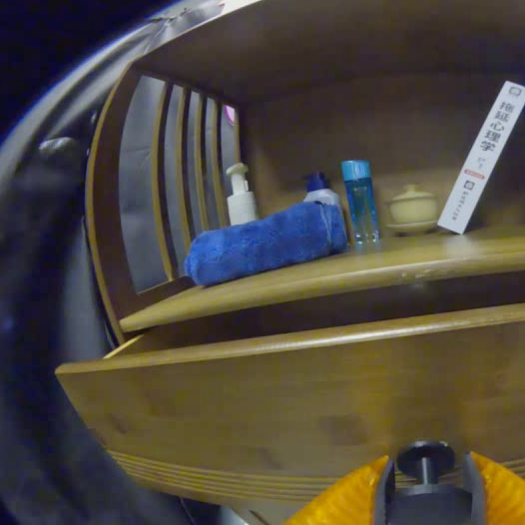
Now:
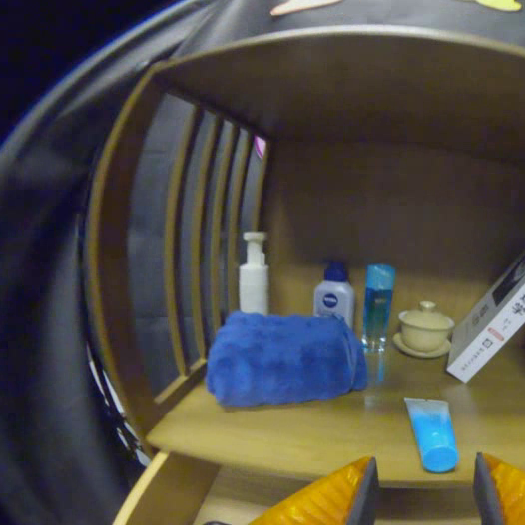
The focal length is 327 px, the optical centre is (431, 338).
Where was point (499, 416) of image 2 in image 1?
[503, 239]
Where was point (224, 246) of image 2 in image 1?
[209, 188]
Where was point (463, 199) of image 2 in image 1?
[419, 104]
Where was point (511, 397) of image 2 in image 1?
[515, 234]
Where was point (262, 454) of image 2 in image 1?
[225, 294]
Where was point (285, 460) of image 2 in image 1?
[247, 290]
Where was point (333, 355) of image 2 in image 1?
[308, 213]
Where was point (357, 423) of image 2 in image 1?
[336, 262]
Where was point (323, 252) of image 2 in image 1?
[305, 175]
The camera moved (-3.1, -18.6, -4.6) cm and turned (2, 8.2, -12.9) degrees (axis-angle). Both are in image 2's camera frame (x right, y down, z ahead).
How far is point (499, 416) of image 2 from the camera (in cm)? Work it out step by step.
Same point in image 1: (503, 239)
Lens distortion: too large to triangulate
Depth by eye ≈ 35.4 cm
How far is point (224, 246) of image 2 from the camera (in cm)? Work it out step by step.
Same point in image 1: (209, 188)
Lens distortion: too large to triangulate
Depth by eye ≈ 34.9 cm
